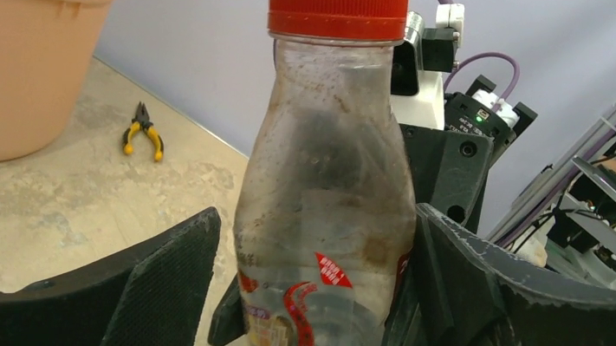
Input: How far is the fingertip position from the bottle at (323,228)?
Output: 0.047 meters
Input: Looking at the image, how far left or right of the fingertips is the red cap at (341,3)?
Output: 0.008 meters right
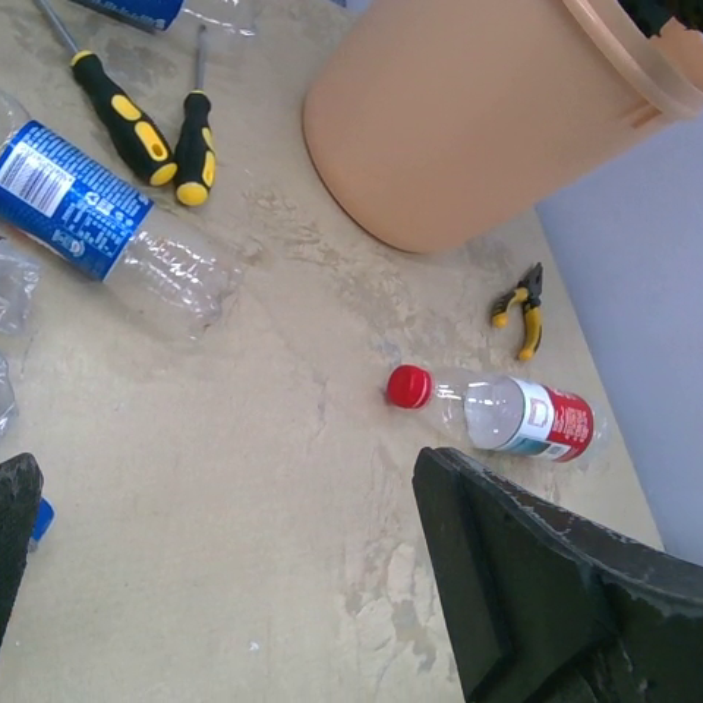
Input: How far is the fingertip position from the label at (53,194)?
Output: 0.233 meters
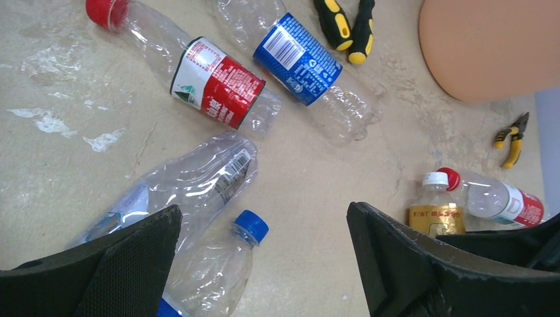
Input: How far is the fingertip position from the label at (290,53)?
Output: 0.173 meters
